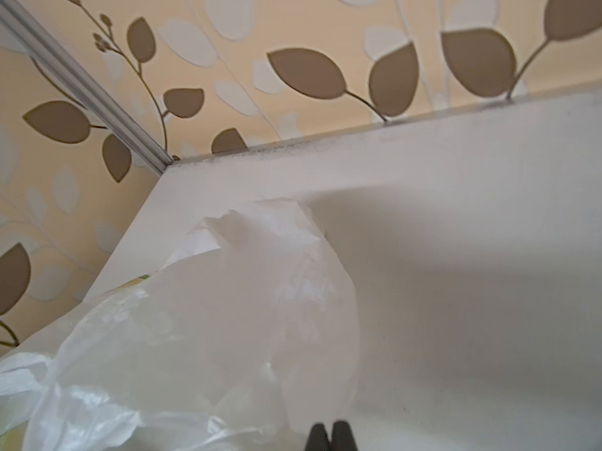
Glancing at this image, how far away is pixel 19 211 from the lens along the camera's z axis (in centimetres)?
61.2

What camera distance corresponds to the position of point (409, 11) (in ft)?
1.267

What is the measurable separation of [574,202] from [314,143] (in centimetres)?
34.1

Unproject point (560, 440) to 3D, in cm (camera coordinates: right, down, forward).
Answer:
(17.0, 13.2, 20.6)

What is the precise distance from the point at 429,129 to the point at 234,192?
307mm

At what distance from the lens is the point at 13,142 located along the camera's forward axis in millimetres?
609

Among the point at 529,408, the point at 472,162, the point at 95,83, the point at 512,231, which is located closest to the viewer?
the point at 529,408

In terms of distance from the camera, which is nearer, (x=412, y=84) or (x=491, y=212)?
(x=491, y=212)

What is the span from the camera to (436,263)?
0.323m

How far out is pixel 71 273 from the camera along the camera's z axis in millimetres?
670

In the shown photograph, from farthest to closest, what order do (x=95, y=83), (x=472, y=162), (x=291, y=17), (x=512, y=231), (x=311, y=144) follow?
1. (x=95, y=83)
2. (x=311, y=144)
3. (x=291, y=17)
4. (x=472, y=162)
5. (x=512, y=231)

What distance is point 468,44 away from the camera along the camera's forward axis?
388 mm

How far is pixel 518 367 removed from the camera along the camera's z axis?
0.790 ft

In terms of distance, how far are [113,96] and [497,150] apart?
2.163ft

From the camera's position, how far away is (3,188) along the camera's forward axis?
1.961ft

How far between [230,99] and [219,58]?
0.067 metres

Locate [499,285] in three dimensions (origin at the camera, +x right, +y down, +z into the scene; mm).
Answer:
(171, 48, 282)

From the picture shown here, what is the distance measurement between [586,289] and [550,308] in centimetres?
3.0

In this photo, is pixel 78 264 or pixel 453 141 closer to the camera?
pixel 453 141

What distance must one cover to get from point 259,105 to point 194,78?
0.110 m

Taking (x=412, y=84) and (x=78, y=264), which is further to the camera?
(x=78, y=264)

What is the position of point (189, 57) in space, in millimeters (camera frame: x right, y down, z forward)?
(-163, -235, 546)

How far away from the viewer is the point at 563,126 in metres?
0.342
